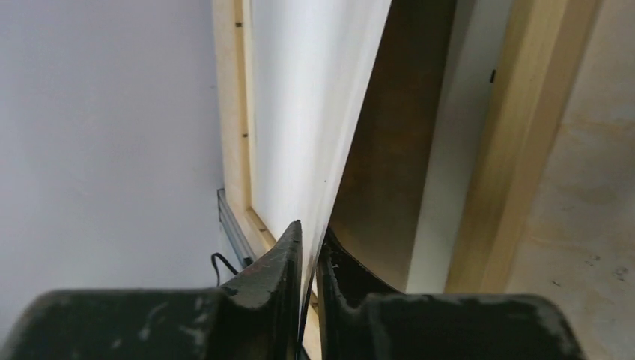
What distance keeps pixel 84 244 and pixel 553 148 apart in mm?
718

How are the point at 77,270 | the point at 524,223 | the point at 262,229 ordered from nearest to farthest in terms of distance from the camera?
1. the point at 524,223
2. the point at 262,229
3. the point at 77,270

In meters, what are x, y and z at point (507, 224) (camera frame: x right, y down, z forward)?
(0.067, 0.015, 0.114)

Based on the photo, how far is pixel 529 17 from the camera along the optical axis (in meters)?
0.09

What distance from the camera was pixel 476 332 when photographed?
31 mm

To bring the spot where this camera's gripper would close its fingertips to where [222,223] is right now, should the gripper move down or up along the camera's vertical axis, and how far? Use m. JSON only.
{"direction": "down", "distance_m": 0.065}

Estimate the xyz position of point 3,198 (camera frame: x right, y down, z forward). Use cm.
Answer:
(-49.7, 2.6, 50.6)

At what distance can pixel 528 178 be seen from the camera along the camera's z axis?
106 mm

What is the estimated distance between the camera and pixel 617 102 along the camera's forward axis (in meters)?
0.09

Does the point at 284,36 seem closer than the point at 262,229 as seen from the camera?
Yes

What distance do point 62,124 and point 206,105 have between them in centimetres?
22.2

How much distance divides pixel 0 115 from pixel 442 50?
60.9cm

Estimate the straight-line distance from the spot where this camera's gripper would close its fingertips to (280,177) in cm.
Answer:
17.8

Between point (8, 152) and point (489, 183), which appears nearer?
point (489, 183)

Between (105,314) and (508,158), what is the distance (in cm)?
11.3

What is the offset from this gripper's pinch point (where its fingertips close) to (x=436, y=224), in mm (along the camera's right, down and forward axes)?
(60, 0, 3)

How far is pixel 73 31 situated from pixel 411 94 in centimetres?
53.1

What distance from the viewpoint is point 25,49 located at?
446 mm

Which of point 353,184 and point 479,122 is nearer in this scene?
point 479,122

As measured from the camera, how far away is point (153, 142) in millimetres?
577

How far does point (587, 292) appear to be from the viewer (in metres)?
0.10

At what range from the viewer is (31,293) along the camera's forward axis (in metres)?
0.59

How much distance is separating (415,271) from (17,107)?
59.5cm

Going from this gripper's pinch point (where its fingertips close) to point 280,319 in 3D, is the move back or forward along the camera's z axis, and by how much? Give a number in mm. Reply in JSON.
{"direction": "back", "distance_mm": 78}

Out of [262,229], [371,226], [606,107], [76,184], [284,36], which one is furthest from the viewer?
[76,184]

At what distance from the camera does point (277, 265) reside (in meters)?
0.09

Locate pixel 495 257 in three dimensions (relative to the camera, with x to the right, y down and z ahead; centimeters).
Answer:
(6.6, 2.8, 11.9)
